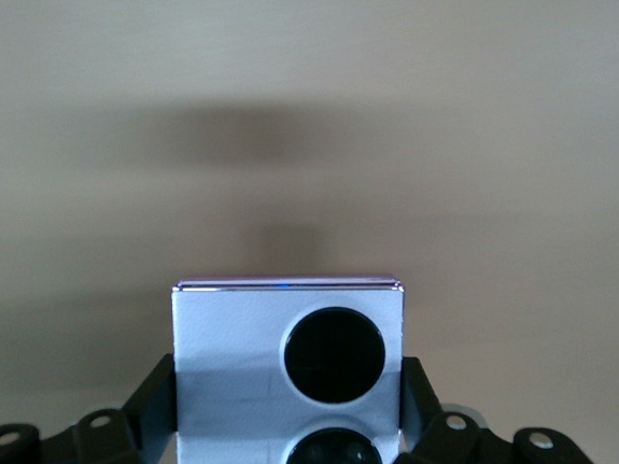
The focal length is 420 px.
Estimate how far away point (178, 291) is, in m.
0.129
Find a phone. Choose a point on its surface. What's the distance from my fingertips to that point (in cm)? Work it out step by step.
Where the fingertips would meet: pixel (291, 370), depth ≈ 16.4 cm
Phone: pixel (289, 361), depth ≈ 12.9 cm
Ahead = object depth - fingertip depth = 12.9 - 16.4 = -3.5 cm
Right of the fingertips ≈ 0.1 cm
Down from the fingertips ≈ -1.6 cm
Straight-line distance = sqrt(ahead^2 + right^2 + down^2) = sqrt((-3.5)^2 + 0.1^2 + (-1.6)^2) = 3.8 cm
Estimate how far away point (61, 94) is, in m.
0.195
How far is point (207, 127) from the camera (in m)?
0.211
